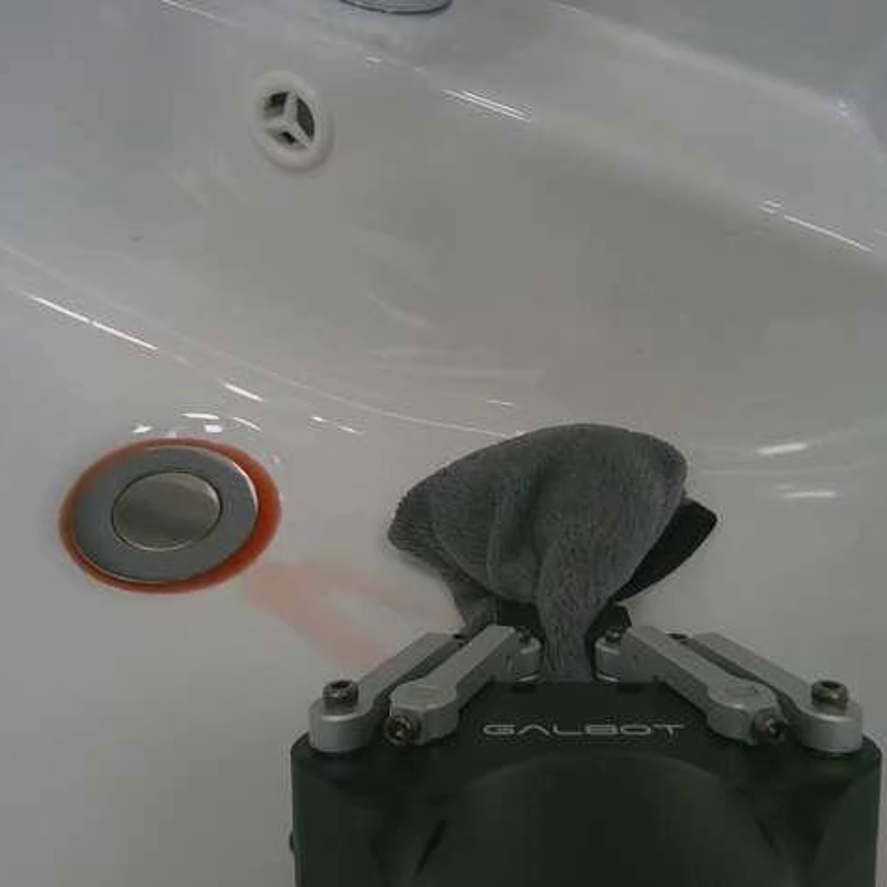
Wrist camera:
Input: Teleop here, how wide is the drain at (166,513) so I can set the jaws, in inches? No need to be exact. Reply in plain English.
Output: For the drain at (166,513), the width is 3 in.
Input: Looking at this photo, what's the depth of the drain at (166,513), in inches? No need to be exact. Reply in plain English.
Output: From the viewpoint of this photo, the drain at (166,513) is 10 in away.
